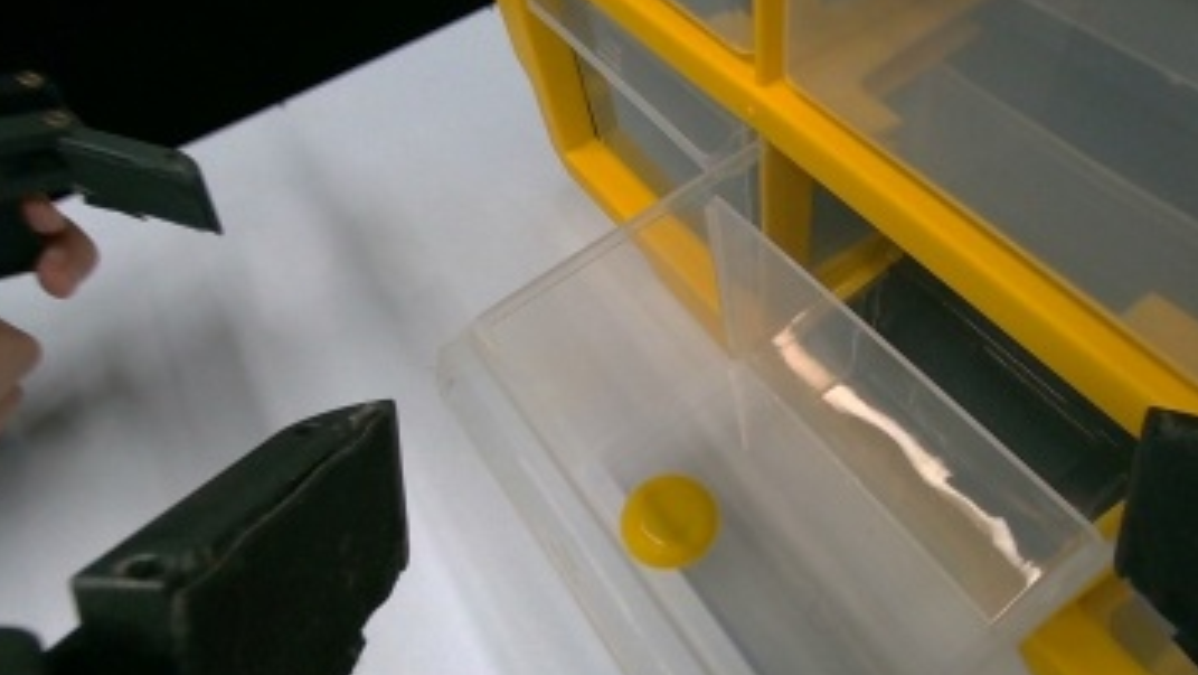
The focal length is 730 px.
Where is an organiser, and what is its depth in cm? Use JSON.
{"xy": [897, 552], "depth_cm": 22.7}
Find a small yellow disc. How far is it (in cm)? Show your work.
Pixel: (669, 508)
Edge pixels: (622, 520), (716, 520)
Apparent size = 716 − 622 = 94 px
Actual size ≈ 2.7 cm
Distance from the camera = focal length × actual size / apparent size = 730 × 2.7 / 94 = 21.0 cm
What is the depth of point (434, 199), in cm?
33.4
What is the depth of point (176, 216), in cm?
22.2
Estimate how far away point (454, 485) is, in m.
0.258
